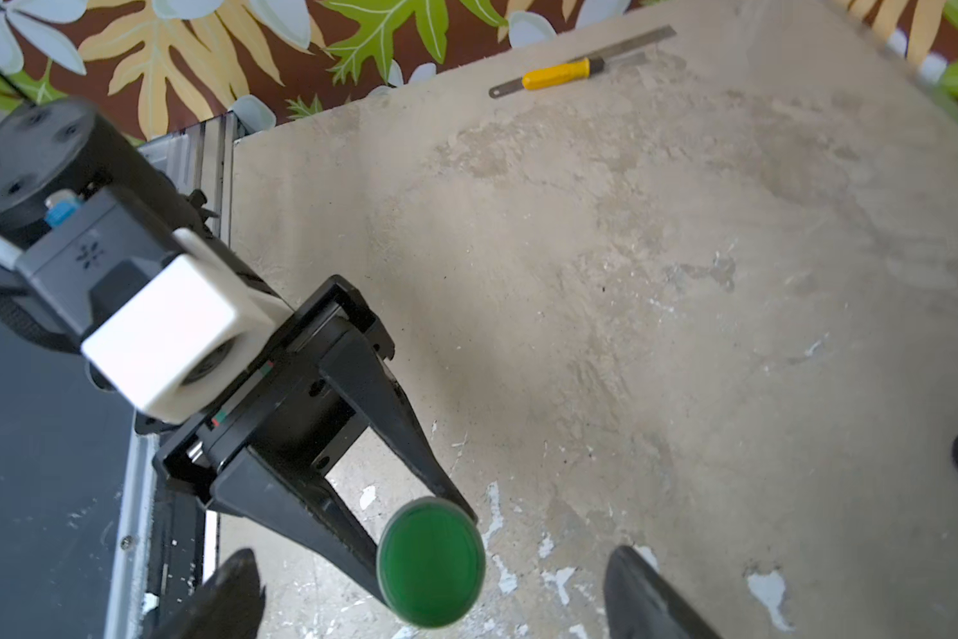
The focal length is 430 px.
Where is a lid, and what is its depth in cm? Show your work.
Position in the image: (431, 572)
Edge pixels: (378, 579), (484, 545)
Span in the image = sqrt((484 - 378)^2 + (579 - 545)^2) = 111 px
Physical span ≈ 3.3 cm
Distance from the camera = focal length * physical span / span in the image = 430 * 3.3 / 111 = 12.8 cm
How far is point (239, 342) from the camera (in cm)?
12.1
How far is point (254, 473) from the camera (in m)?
0.157
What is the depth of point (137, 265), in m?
0.101
